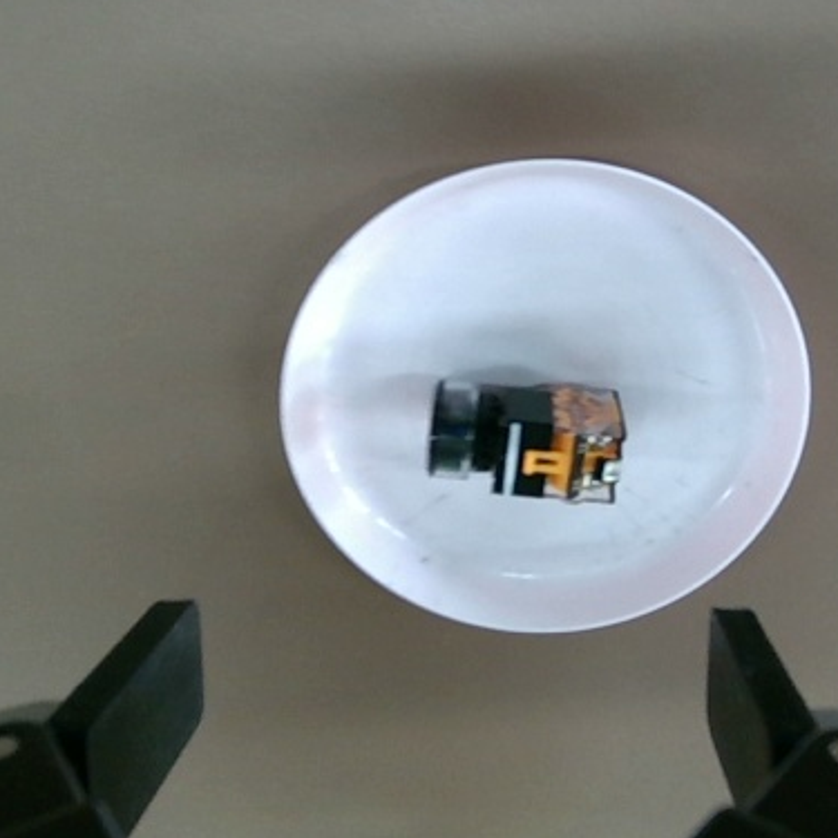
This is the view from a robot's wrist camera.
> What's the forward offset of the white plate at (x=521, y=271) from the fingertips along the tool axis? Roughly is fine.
The white plate at (x=521, y=271) is 0.15 meters ahead.
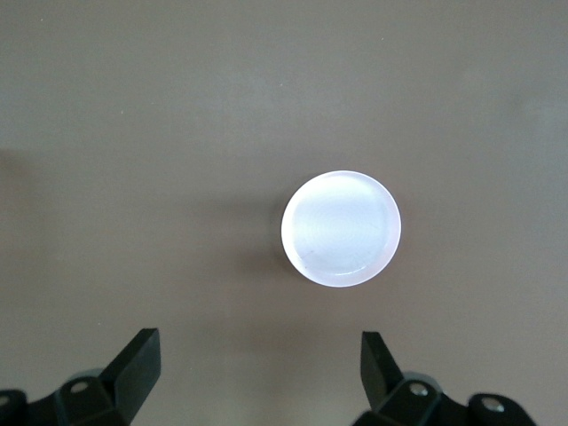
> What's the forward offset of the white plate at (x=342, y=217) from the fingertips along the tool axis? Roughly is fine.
The white plate at (x=342, y=217) is 0.38 meters ahead.
